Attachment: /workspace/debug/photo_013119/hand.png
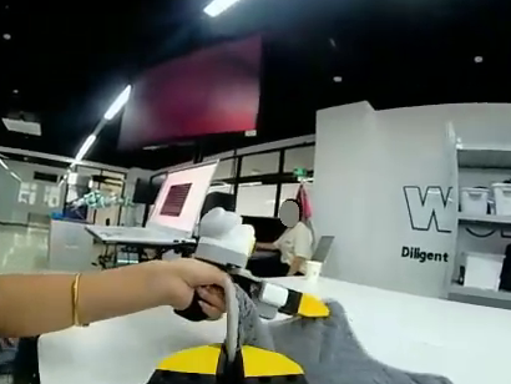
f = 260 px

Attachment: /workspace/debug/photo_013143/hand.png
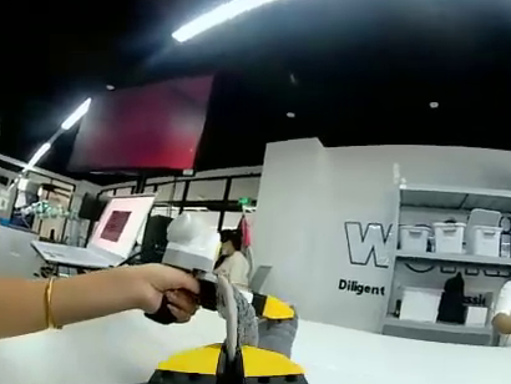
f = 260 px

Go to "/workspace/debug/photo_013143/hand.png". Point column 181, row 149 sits 0.75 m from the camera.
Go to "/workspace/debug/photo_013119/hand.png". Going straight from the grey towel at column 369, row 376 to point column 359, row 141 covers 2.92 m.
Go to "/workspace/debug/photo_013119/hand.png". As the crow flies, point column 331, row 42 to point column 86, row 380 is 2.75 m.
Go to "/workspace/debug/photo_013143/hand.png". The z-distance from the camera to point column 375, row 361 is 0.56 m.
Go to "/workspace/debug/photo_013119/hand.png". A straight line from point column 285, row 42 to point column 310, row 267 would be 2.19 m long.
